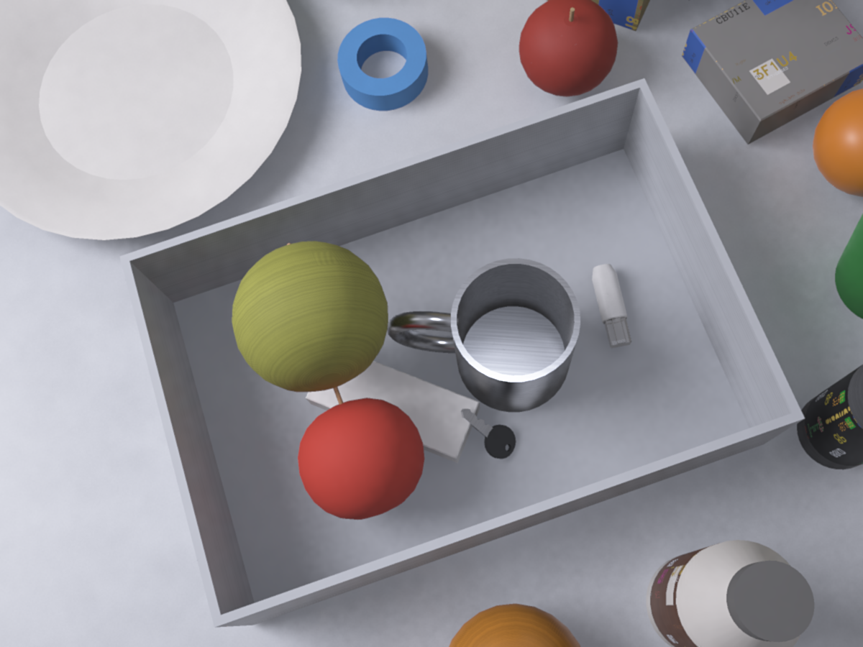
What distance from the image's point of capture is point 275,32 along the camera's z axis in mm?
610

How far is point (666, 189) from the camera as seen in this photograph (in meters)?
0.532

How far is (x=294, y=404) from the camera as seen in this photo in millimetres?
553

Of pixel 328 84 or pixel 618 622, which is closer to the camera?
pixel 618 622

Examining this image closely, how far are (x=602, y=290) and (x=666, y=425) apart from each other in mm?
85

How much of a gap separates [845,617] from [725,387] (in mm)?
135

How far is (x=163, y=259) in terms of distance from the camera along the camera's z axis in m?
0.519

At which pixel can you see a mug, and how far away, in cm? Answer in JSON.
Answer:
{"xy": [503, 333], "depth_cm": 55.2}

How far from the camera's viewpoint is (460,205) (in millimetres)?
582

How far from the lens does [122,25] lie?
0.635 metres

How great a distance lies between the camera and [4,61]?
62.3cm

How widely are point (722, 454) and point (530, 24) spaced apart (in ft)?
0.898

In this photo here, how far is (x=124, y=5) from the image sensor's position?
640mm

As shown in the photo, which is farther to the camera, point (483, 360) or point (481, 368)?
point (483, 360)

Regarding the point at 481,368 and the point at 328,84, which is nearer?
the point at 481,368

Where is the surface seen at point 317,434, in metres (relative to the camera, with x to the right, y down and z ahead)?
(-0.058, 0.056, 0.480)

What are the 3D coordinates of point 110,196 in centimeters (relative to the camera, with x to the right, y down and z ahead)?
(-20.1, -7.9, 59.3)

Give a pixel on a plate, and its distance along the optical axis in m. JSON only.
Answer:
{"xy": [138, 108], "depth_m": 0.616}

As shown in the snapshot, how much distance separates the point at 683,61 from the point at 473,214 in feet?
0.556
